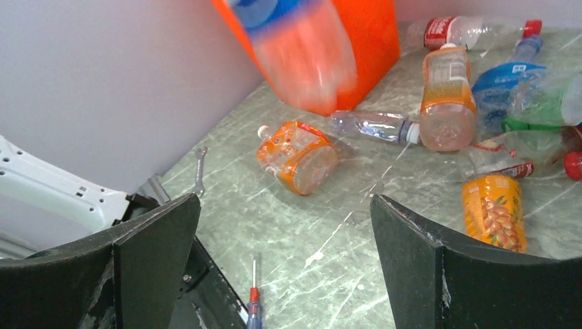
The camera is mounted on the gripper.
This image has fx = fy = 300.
Input: If this shot were displayed mirrored, like a selfie preview, is the red cap at <532, 29> on the right or left of the white cap at <413, 135>?
Output: left
Input: If the bottle at <296, 153> were moved slightly leftward in the frame, would it get farther from the red cap at <532, 29> in the image?
Output: yes
Input: As the camera sees it, on which side, right or left, is the bottle at <296, 153> free to be touched without a sideways swipe also catching the white cap at <413, 135>?
Output: left
Input: Which of the white cap at <413, 135> or the red cap at <532, 29> leaves more empty space between itself and the top of the image?
Output: the white cap
